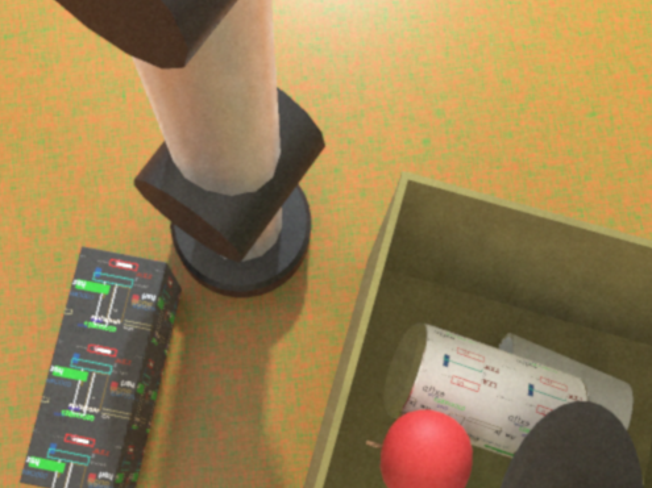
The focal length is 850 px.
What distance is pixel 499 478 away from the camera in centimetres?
66.5

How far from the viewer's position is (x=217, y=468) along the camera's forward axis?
25.97 inches

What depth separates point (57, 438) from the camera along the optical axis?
22.40 inches

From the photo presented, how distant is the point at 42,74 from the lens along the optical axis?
0.738m

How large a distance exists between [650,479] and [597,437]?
0.508 feet

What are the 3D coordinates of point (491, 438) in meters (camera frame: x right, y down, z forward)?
(0.107, 0.125, 0.546)

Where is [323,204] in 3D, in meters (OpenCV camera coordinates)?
(-0.002, -0.034, 0.719)

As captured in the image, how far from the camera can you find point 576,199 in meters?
0.731

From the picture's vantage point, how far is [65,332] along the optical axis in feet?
1.928

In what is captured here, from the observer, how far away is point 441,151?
73.6 centimetres

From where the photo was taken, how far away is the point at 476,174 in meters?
0.733

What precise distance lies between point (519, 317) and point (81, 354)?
35.0 cm

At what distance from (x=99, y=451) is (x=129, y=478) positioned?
5.9 cm

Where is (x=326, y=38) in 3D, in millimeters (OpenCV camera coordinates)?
(0, -183, 759)

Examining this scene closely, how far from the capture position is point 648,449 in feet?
2.219

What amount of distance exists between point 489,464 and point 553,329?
0.123 metres
